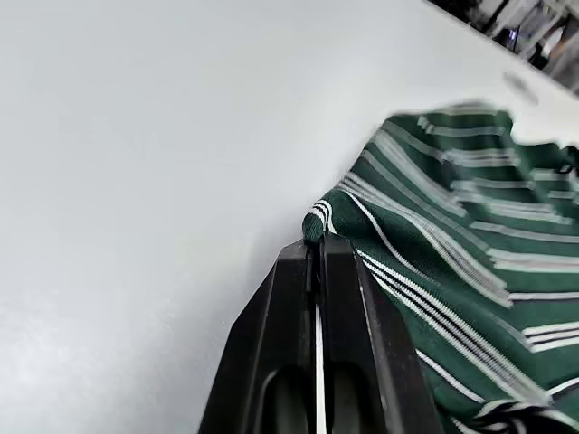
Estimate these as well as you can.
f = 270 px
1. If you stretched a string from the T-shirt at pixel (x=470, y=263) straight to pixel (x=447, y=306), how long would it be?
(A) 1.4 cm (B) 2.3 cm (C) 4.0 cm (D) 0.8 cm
C
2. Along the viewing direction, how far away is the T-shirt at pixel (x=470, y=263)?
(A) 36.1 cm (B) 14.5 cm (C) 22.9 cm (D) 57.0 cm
B
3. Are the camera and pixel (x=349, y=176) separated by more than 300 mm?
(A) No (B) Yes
A
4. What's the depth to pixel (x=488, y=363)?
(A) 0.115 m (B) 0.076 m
A
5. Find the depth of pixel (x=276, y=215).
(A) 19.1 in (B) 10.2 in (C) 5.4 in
C
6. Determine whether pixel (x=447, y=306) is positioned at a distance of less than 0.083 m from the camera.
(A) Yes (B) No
B
